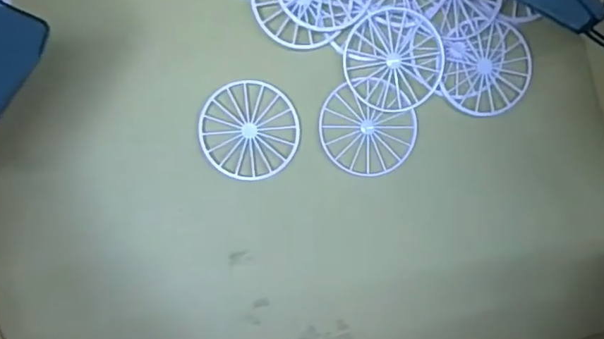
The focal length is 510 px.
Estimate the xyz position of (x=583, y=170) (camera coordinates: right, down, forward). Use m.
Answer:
(0.158, 0.001, 0.280)

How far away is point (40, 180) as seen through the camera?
26.9cm

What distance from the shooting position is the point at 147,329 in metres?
0.274

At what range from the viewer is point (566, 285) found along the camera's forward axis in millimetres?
272

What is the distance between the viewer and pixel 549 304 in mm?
271

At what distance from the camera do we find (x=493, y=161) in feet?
0.933

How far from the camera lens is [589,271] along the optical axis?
0.273 meters

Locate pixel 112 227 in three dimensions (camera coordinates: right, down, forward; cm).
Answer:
(-9.8, 3.1, 27.3)

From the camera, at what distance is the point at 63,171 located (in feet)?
0.892

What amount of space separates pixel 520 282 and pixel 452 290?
0.037 m

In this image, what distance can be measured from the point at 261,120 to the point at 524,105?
144 millimetres

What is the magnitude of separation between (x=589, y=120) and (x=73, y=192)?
27.8 cm

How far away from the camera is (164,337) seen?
273mm

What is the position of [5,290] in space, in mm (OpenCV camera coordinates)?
(-150, 62, 266)

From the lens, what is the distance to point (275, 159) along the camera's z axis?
0.273 metres

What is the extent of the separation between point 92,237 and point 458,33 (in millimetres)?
218

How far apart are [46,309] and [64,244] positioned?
0.035 m
